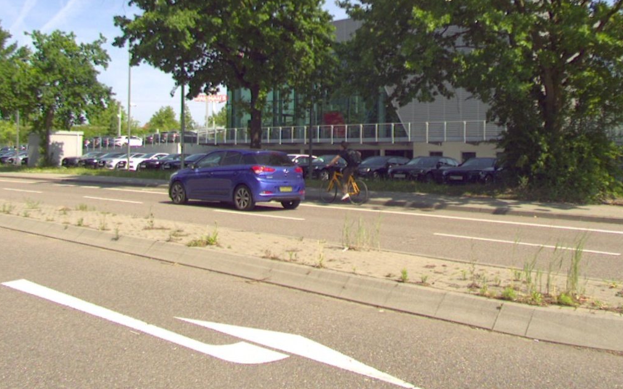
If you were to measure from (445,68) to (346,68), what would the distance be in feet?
11.5

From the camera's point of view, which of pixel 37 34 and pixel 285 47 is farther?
pixel 37 34

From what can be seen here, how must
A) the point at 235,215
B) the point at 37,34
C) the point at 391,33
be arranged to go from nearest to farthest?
the point at 235,215
the point at 391,33
the point at 37,34

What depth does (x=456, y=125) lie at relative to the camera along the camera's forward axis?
40399mm

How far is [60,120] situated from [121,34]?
19582mm

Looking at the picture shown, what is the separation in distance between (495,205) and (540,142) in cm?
317

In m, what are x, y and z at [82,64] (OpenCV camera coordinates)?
(-15.79, -8.69, 42.03)

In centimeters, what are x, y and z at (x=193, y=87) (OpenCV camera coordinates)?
(-516, -461, 2684)

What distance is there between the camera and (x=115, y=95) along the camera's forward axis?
39.8 metres

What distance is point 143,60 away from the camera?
2251cm

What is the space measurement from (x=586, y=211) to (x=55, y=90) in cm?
3248

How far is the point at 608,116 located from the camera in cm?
1871

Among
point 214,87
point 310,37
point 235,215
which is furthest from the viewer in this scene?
point 214,87

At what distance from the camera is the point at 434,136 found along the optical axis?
41.6 meters

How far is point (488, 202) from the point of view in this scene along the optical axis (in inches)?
686

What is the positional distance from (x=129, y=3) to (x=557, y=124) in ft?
54.1

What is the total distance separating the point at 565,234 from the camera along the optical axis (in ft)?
36.5

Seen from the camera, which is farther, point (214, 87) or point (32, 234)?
point (214, 87)

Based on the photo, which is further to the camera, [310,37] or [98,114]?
[98,114]

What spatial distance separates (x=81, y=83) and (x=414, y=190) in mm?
25227

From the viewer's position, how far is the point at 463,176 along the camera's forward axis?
22.8 m

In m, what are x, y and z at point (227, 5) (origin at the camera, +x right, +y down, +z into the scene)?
(-3.50, -7.64, 24.94)

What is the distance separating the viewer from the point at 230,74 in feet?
96.7
